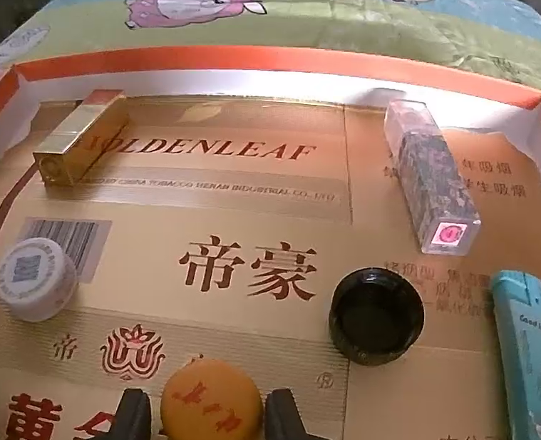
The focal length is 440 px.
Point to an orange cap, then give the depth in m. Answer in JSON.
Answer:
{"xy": [211, 411], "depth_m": 0.111}

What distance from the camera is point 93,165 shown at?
0.194 metres

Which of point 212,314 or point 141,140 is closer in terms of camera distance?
point 212,314

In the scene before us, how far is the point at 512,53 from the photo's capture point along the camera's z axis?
308 millimetres

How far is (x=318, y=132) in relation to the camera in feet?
0.686

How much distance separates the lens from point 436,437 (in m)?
0.118

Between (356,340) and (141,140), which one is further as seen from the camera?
(141,140)

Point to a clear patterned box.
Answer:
(433, 182)

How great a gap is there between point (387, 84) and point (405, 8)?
0.611 ft

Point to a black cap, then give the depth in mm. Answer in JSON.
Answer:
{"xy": [377, 315], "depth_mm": 136}

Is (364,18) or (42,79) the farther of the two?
(364,18)

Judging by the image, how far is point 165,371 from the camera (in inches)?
5.14

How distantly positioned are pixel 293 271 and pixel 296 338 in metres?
0.026

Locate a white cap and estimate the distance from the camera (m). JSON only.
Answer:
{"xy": [34, 274], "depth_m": 0.136}

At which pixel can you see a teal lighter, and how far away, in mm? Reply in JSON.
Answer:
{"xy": [532, 392], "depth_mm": 115}

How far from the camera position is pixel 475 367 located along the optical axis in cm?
13.3

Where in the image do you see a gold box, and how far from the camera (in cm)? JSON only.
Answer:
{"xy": [78, 145], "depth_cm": 18.0}

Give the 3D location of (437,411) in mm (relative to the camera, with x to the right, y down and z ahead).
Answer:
(55, 58, 124)

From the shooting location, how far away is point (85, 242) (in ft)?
0.528

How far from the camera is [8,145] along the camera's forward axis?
210 mm

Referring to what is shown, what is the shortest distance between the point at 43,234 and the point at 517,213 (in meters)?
0.205

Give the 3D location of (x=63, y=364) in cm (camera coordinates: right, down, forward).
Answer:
(-6.9, 4.8, 13.0)

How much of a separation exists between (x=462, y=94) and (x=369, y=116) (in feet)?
0.170
